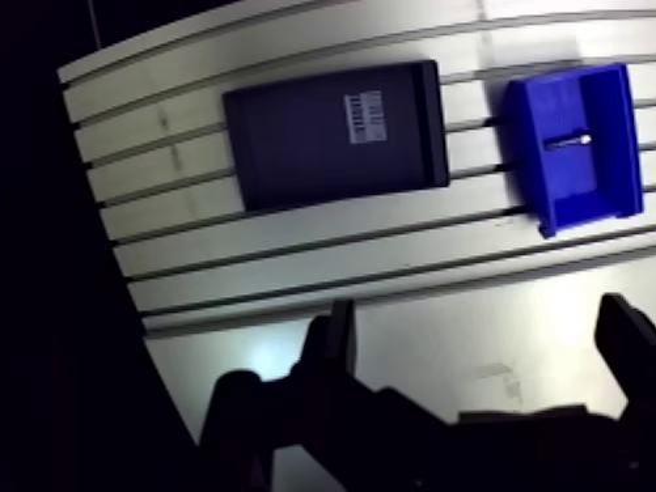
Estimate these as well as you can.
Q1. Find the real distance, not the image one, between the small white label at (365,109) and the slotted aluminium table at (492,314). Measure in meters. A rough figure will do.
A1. 0.27

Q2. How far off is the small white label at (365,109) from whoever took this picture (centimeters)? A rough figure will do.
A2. 48

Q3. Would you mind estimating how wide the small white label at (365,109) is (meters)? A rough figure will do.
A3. 0.04

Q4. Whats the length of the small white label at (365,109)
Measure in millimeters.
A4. 51

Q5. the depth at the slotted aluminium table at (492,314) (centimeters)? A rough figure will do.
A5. 57

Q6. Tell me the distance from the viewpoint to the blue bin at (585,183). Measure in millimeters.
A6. 516

